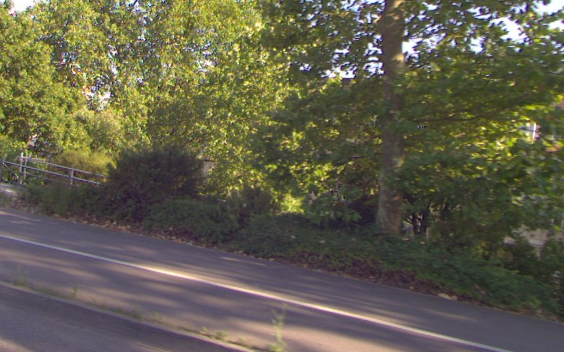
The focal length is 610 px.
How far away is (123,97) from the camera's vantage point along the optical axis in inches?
1360

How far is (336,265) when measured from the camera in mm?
8705

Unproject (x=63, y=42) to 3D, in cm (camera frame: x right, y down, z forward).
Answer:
(-1404, -826, 3780)

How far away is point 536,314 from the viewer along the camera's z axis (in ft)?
25.7

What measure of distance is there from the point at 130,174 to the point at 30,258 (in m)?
3.67

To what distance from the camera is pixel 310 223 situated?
9.59 metres

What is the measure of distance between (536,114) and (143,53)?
107ft

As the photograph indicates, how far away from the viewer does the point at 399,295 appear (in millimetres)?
7903

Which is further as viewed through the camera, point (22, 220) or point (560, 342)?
point (22, 220)

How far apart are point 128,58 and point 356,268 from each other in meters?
35.5

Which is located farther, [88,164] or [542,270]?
[88,164]

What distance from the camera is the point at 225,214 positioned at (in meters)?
10.2

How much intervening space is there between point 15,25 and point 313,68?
20.6 metres

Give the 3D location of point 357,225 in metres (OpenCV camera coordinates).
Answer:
(1.09, 0.71, 9.48)

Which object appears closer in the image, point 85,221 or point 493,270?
point 493,270

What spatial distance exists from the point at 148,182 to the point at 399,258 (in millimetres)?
4350

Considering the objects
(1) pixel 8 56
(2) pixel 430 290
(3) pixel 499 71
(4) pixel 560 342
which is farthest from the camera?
(1) pixel 8 56

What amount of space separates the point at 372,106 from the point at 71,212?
18.4 ft

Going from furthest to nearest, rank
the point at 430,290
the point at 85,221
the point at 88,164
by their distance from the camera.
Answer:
the point at 88,164, the point at 85,221, the point at 430,290

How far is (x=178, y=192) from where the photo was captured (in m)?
10.7

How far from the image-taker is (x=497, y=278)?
8.12m

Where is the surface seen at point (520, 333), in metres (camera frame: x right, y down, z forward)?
(2.39, 1.55, 6.76)

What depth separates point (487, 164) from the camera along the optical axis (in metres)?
9.34
